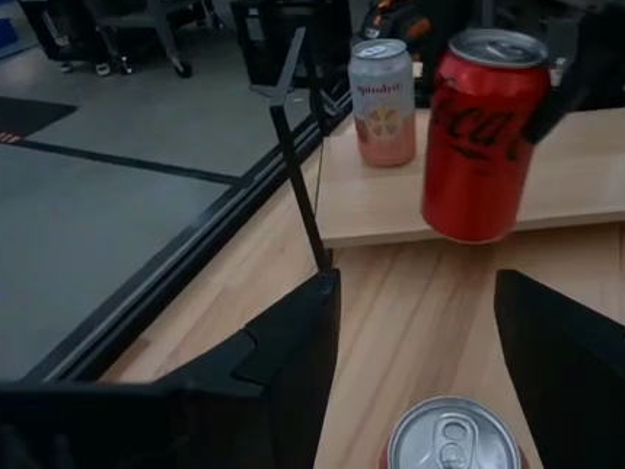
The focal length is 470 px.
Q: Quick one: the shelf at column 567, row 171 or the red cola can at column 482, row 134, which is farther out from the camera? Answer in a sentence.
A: As for the red cola can at column 482, row 134 and the shelf, the farther away is the shelf.
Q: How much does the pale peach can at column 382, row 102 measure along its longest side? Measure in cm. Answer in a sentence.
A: End to end, the pale peach can at column 382, row 102 spans about 13.2 cm.
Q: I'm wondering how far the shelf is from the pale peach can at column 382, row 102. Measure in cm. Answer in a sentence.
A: The distance separating the pale peach can at column 382, row 102 and the shelf is roughly 20.2 cm.
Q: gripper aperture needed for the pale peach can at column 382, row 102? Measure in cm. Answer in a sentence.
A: To grasp the pale peach can at column 382, row 102, the gripper must open about 6.2 cm.
